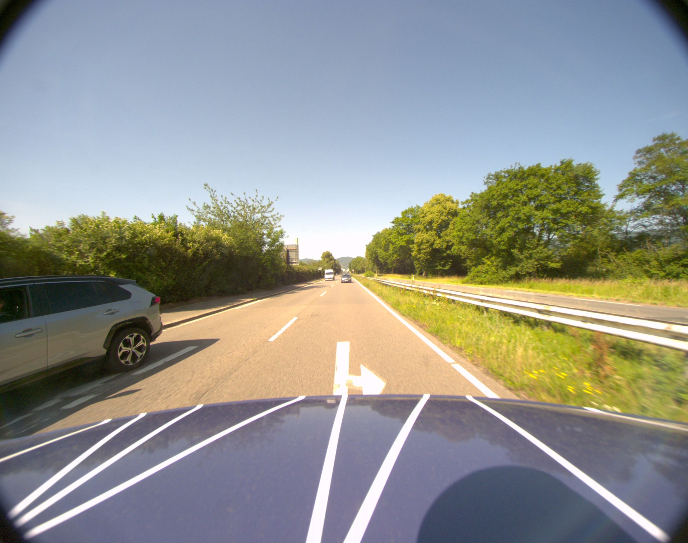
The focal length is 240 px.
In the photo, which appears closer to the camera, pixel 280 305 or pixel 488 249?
pixel 280 305

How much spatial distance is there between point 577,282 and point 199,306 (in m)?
36.9

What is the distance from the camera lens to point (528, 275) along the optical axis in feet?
75.9

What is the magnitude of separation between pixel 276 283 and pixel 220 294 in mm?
12149

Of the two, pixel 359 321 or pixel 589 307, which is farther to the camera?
pixel 589 307

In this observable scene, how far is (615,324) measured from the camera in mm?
9503

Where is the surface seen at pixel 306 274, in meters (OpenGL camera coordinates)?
(-7.83, 0.00, -48.30)

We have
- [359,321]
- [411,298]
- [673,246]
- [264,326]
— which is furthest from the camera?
[673,246]

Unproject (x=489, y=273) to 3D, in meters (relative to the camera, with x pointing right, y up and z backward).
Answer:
(16.49, 0.08, -27.70)

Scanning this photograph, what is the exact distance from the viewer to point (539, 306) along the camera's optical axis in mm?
16125

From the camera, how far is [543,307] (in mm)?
15344

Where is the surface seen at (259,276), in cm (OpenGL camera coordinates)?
(-829, -19, -2343)

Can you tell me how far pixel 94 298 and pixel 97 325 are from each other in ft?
4.22

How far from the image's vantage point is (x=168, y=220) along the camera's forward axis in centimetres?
1381

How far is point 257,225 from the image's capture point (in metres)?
21.1

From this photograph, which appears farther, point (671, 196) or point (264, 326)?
point (671, 196)

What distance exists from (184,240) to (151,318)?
36.1ft

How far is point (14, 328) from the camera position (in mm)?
3142

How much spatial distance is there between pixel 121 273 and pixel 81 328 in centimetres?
786

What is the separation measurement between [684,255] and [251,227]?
34.7 meters

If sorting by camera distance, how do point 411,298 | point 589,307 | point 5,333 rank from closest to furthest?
point 5,333, point 411,298, point 589,307

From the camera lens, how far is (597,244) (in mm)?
20258

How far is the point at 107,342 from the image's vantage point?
3795mm
